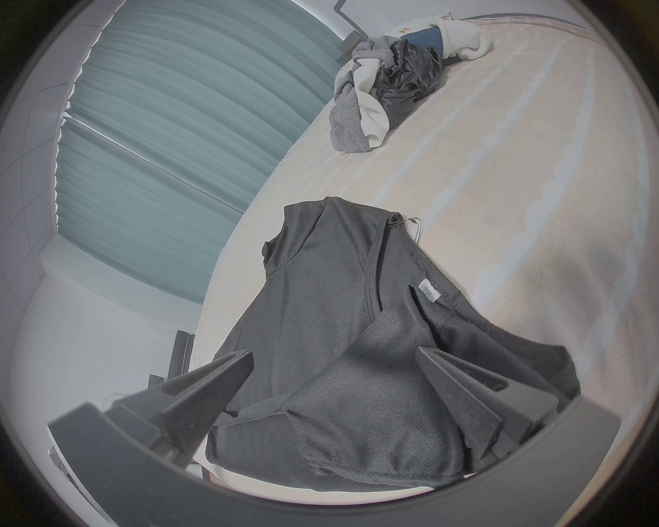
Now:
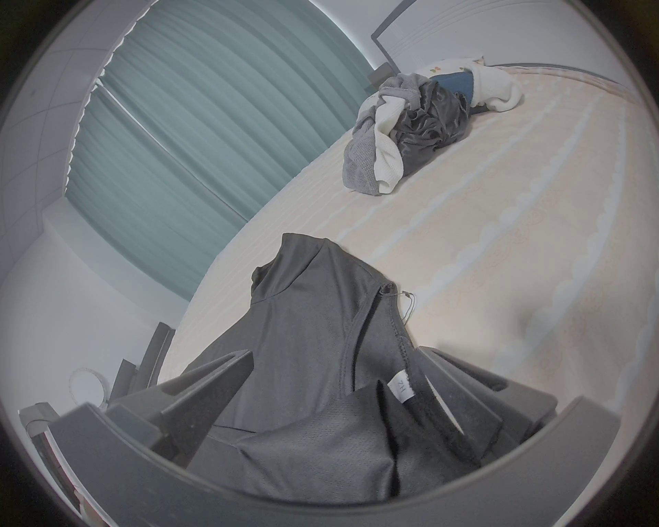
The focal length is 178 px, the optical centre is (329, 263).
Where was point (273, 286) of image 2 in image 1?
[284, 254]
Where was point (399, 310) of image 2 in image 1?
[409, 234]
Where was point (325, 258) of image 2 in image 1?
[330, 213]
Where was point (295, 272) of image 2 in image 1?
[303, 235]
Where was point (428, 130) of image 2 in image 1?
[406, 83]
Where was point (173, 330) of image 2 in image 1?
[192, 335]
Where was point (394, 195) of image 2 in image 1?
[384, 147]
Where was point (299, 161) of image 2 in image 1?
[285, 144]
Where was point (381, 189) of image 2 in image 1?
[371, 144]
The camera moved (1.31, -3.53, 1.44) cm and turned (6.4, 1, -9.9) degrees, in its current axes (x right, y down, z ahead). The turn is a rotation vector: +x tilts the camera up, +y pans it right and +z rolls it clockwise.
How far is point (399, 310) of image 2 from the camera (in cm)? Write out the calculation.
Same point in image 1: (409, 234)
Lens distortion: small
Without the rotation = (409, 234) rotated by (-6.4, -1, 9.9) degrees = (407, 268)
Shift in y = 268 − 310 = -42 px
Pixels from centre = 268 − 263 = 5 px
Depth = (focal length × move down − pixels from centre × move ahead) ÷ shift = (178 × (-3.53) − 5 × 1.44) ÷ (-42) = (-628.34 − 7.2) ÷ (-42) = -635.54 ÷ (-42) = 15.1 cm
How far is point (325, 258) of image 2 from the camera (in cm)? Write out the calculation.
Same point in image 1: (330, 213)
Lens distortion: small
Without the rotation = (330, 213) rotated by (-6.4, -1, 9.9) degrees = (334, 234)
Shift in y = 234 − 258 = -24 px
Pixels from centre = 234 − 263 = -29 px
Depth = (focal length × move down − pixels from centre × move ahead) ÷ shift = (178 × (-3.53) − (-29) × 1.44) ÷ (-24) = (-628.34 − (-41.76)) ÷ (-24) = -586.58 ÷ (-24) = 24.4 cm
